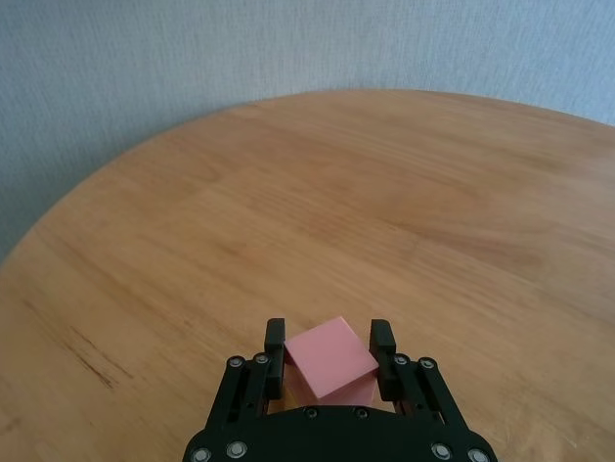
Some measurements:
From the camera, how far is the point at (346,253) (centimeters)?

about 25.4 cm

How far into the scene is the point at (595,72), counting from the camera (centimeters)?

about 72.8 cm

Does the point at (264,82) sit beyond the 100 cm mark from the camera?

nope

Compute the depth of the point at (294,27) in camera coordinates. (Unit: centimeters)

about 43.2 cm

